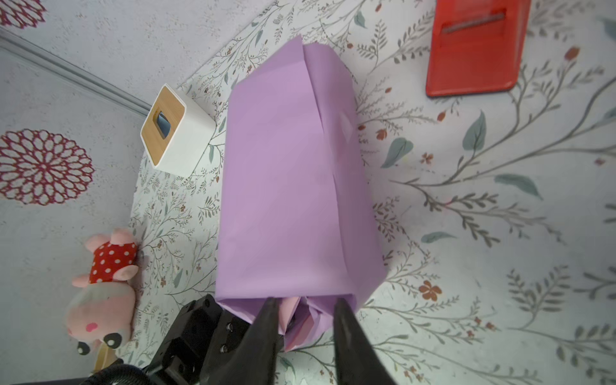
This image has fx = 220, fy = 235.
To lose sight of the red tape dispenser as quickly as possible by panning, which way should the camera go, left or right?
left
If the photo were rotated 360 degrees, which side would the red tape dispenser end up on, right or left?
right
